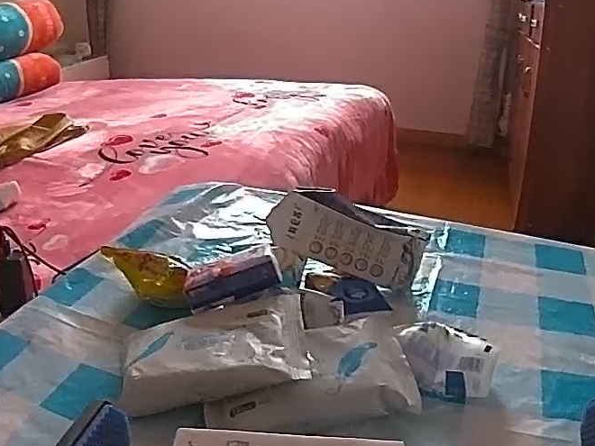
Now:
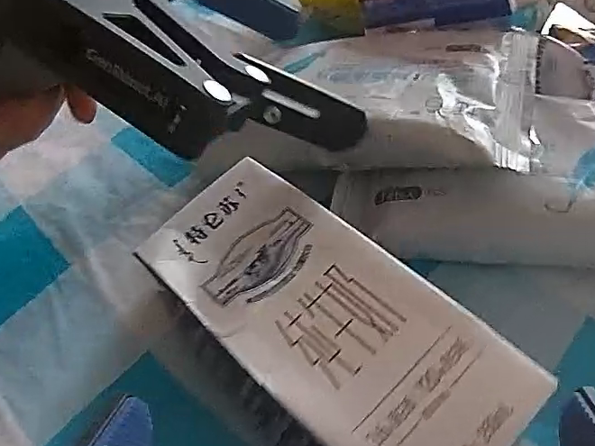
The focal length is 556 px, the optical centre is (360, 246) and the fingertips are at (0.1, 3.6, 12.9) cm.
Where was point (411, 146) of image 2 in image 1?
[244, 380]
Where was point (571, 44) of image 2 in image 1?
[321, 287]
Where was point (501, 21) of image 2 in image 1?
[275, 288]
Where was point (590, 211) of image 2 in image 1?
[352, 389]
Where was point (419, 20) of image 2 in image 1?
[225, 298]
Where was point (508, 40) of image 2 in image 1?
[281, 300]
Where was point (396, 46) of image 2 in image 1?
[216, 319]
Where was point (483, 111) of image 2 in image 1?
[278, 351]
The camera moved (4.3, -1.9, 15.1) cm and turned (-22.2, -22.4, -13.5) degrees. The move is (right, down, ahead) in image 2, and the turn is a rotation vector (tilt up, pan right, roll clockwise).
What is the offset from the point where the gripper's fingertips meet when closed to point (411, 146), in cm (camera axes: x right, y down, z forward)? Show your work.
Same point in image 1: (244, 380)
Lens distortion: too large to triangulate
Depth: about 19.5 cm
Right of the camera = (x - centre x) * depth / focal length = (411 - 360) * 19.5 / 556 = 1.8 cm
Down from the camera = (y - centre y) * depth / focal length = (146 - 246) * 19.5 / 556 = -3.5 cm
From the fingertips = (right, down, depth) - fingertips = (1.8, -3.5, 19.5) - (0.1, 3.6, 12.9) = (1.7, -7.1, 6.6) cm
Would closing now pinch that exact spot? no
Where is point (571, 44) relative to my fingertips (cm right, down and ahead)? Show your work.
Same point in image 1: (321, 287)
Lens distortion: too large to triangulate
Depth: about 28.1 cm
Right of the camera: about 11.8 cm
Down from the camera: about -11.3 cm
From the fingertips = (right, down, depth) - fingertips = (11.8, -11.3, 28.1) - (0.1, 3.6, 12.9) = (11.7, -14.9, 15.2) cm
Would closing now pinch that exact spot? no
